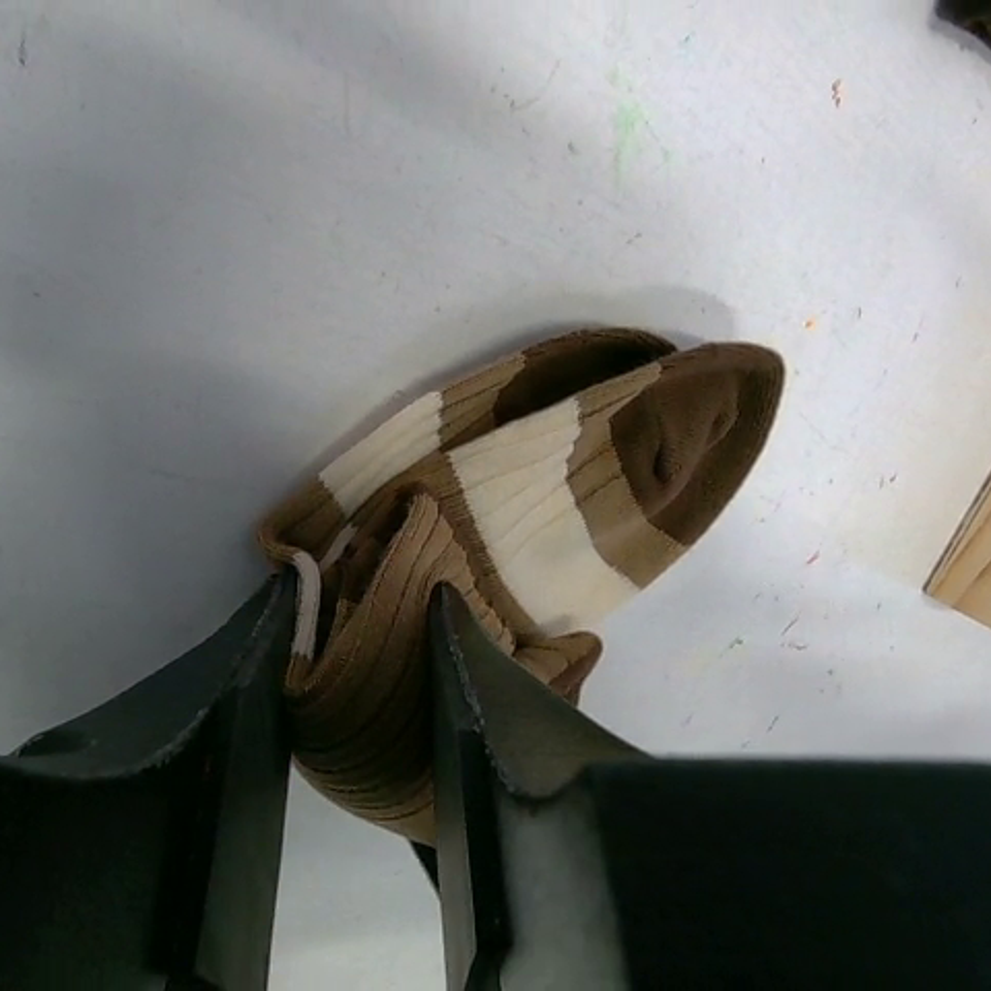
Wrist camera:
### Hey, is the hand aimed at the brown-and-cream striped knit sock at pixel x=541, y=484 to within about 50 mm? Return a boolean.
true

### What is the depth gap between the gripper fingertips and the brown-and-cream striped knit sock at pixel x=541, y=484, along the approach direction only (millimetres)? Just the number.
25

